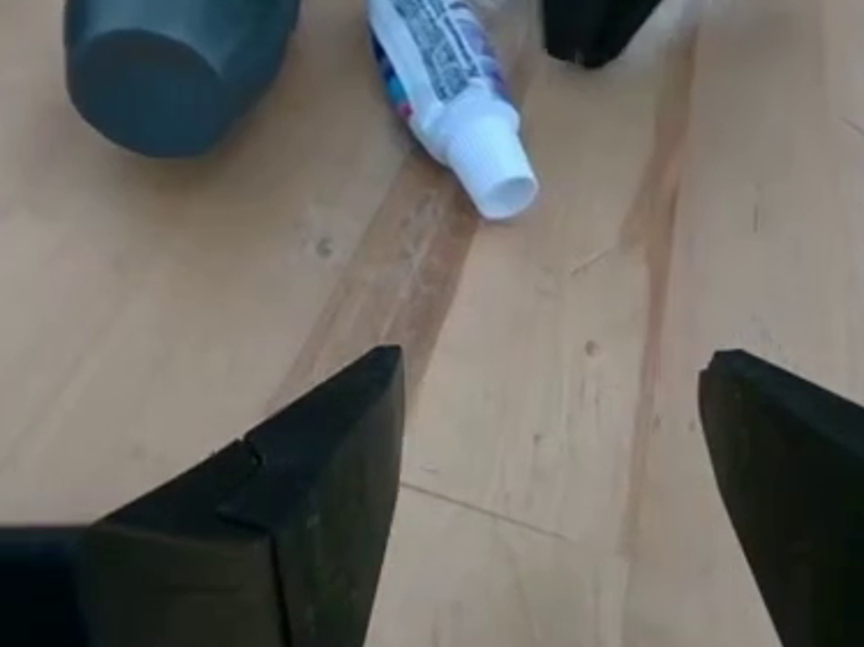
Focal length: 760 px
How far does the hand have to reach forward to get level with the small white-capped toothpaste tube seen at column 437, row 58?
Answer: Something like 3.6 inches.
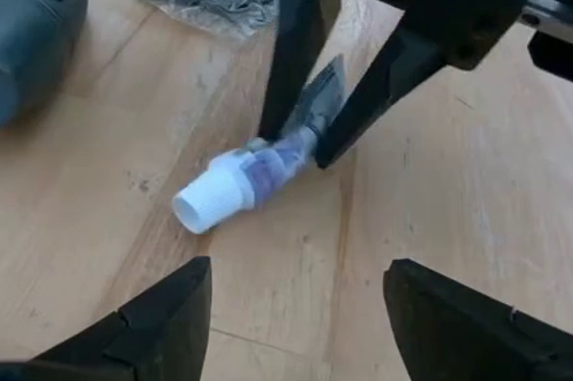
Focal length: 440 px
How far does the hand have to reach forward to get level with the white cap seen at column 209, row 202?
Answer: Something like 1.2 inches.
